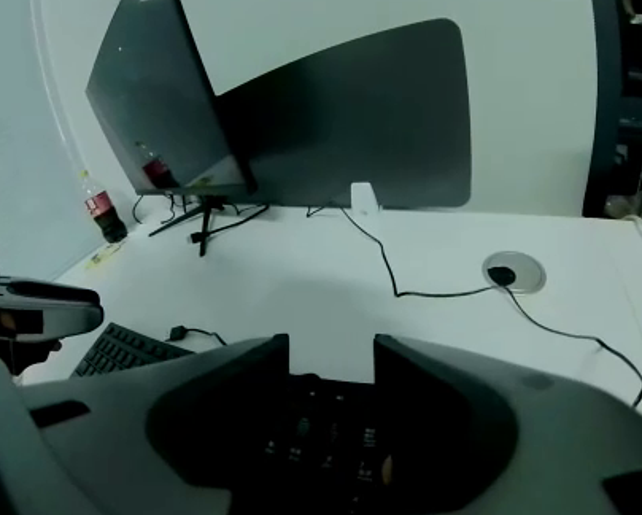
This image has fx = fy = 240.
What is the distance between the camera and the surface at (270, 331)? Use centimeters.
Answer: 24.9
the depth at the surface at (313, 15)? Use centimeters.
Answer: 22.7
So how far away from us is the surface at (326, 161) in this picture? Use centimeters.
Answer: 35.7
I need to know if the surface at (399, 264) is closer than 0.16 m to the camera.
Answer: No.
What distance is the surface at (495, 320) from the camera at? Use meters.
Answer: 0.184
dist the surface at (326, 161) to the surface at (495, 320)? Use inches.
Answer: 12.1
